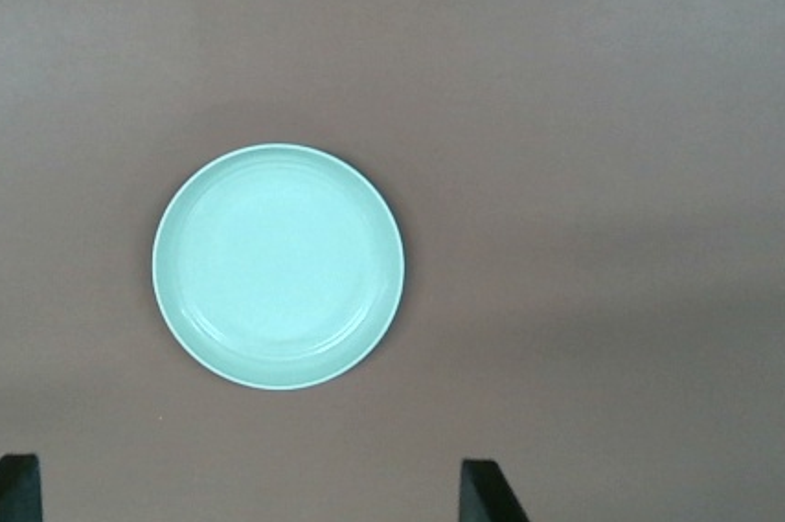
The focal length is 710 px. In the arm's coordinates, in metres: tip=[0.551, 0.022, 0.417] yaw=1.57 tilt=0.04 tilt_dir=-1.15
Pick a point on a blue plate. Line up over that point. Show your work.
Blue plate: at (276, 250)
Where the gripper would land: (304, 222)
Gap right in the image: about -0.023 m
Gap up in the image: about -0.024 m
Image right, in the arm's axes = (cos(yaw), sin(yaw)) = (cos(1.57), sin(1.57)) = (0.001, 1.000)
Image up, in the arm's axes = (-sin(yaw), cos(yaw)) = (-1.000, 0.001)
Move = gap right * image right + gap up * image up = -0.023 * (0.001, 1.000) + (-0.024) * (-1.000, 0.001) = (0.024, -0.023) m
Target = tip + move = (0.551, 0.022) + (0.024, -0.023) = (0.575, -0.001) m
Length of the move = sqrt(0.024^2 + (-0.023)^2) = 0.033 m
Lined up before moving (within 0.02 m)? 0.033 >= 0.02, so no
